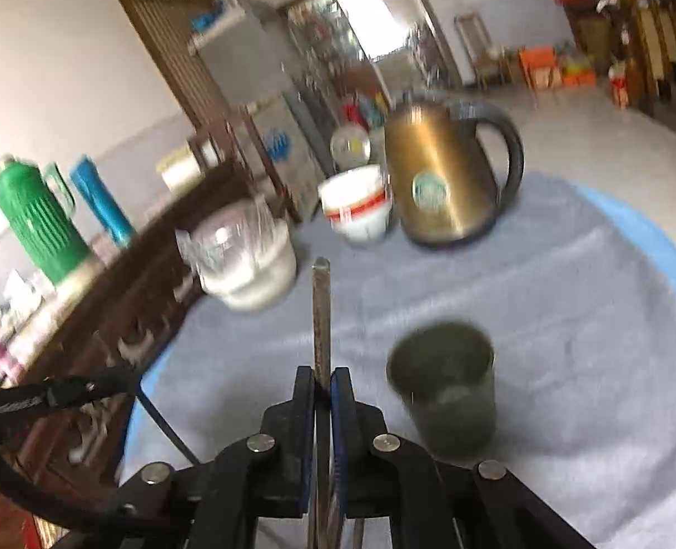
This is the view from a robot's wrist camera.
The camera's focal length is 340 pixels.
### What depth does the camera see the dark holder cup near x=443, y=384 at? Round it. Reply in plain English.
From the lens, the dark holder cup near x=443, y=384 is about 11 inches away.

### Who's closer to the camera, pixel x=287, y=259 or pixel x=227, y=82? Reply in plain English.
In the comparison between pixel x=287, y=259 and pixel x=227, y=82, the closer to the camera is pixel x=287, y=259.

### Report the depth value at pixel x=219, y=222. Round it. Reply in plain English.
From the viewpoint of this photo, pixel x=219, y=222 is 22 inches away.

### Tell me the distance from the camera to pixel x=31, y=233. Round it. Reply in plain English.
Measured from the camera, pixel x=31, y=233 is 19 inches away.

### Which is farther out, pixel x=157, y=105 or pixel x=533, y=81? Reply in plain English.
Out of pixel x=157, y=105 and pixel x=533, y=81, the one further from the camera is pixel x=533, y=81.

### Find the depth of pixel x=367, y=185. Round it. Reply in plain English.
The photo places pixel x=367, y=185 at a depth of 21 inches.

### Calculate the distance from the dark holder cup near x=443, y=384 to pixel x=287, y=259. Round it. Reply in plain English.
The Euclidean distance from the dark holder cup near x=443, y=384 to pixel x=287, y=259 measures 14 inches.

